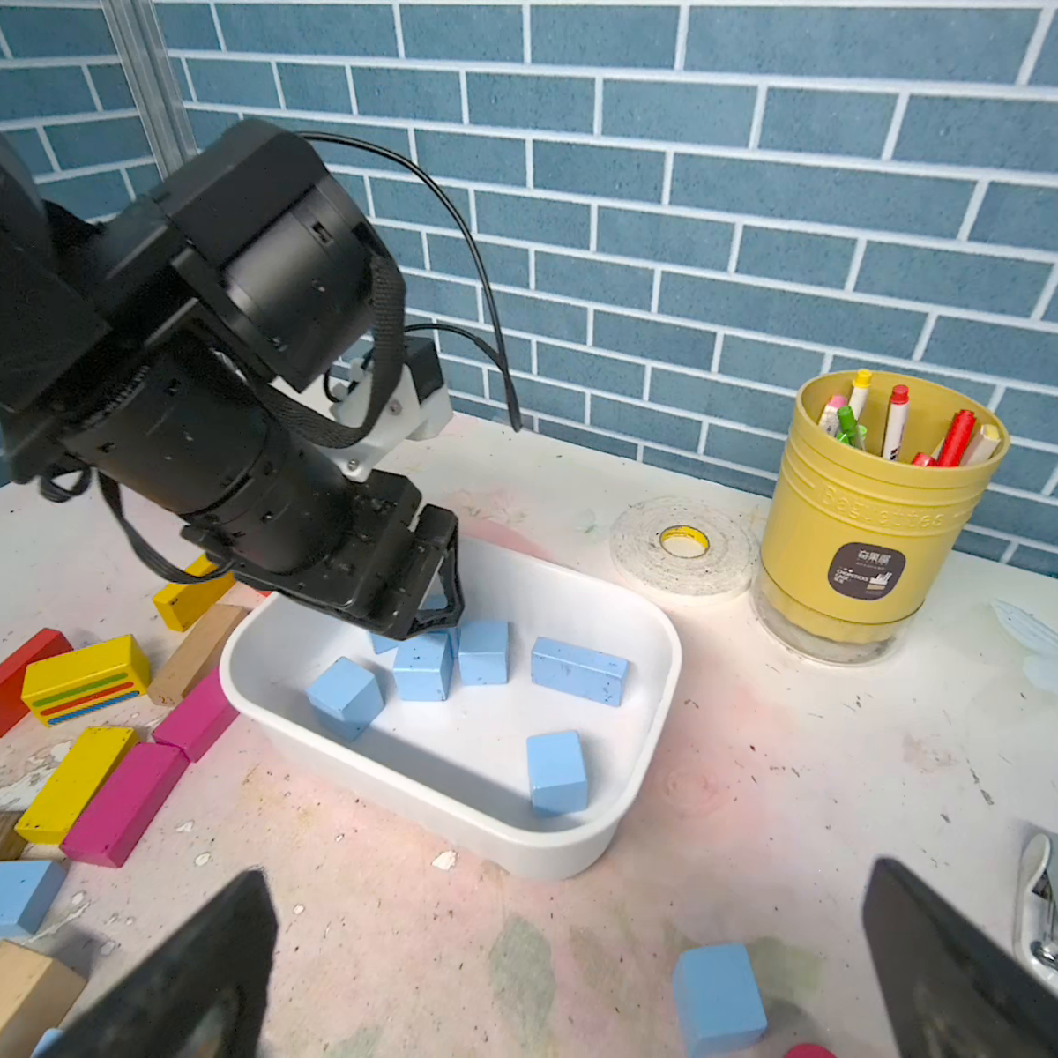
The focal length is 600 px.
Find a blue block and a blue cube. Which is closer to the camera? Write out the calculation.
Blue block: at (13, 894), depth ≈ 29.4 cm
Blue cube: at (718, 1004), depth ≈ 25.2 cm
Comparison: 25.2 < 29.4
Closer to the camera: blue cube
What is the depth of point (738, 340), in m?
0.53
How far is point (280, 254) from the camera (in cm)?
19.5
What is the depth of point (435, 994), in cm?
27.8
